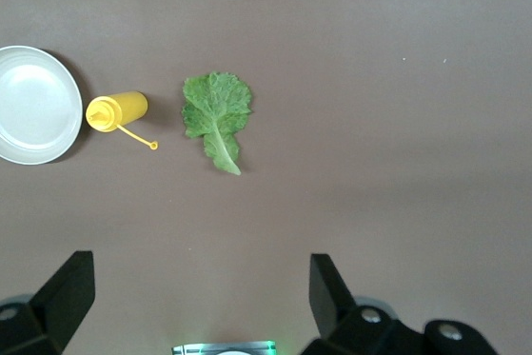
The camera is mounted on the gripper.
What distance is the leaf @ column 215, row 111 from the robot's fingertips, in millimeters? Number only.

441

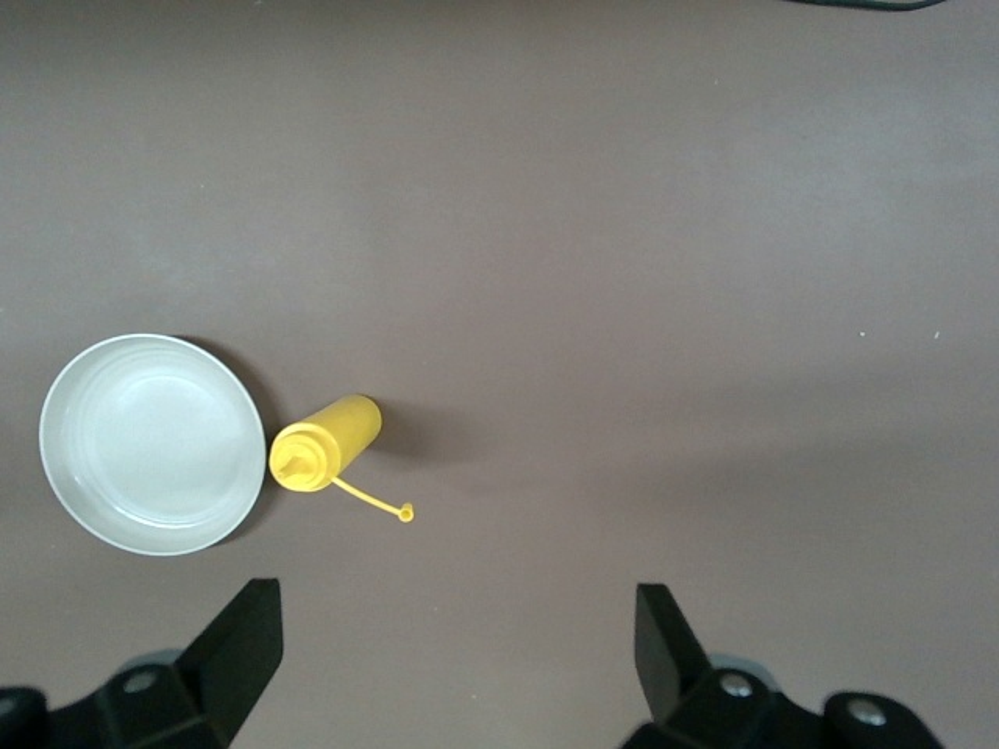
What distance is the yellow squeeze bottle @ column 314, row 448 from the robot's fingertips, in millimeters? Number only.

261

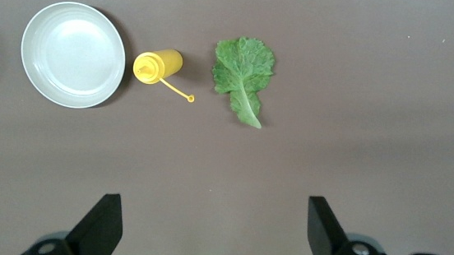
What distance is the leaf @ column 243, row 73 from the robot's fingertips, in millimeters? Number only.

433

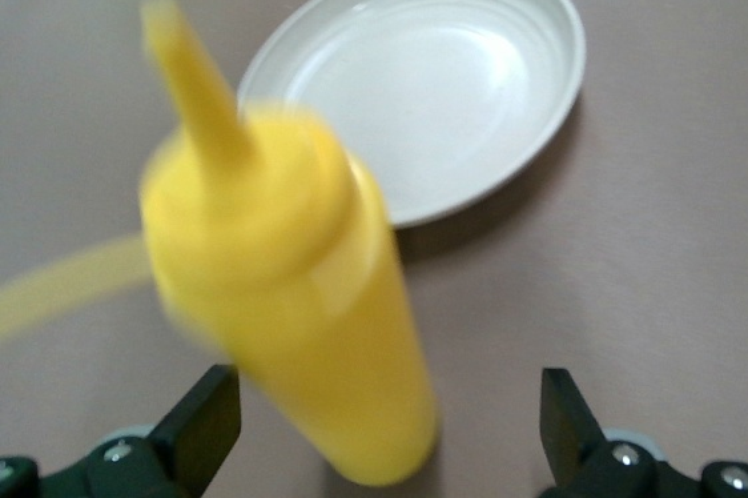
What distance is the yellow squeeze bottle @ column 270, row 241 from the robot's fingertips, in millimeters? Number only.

90

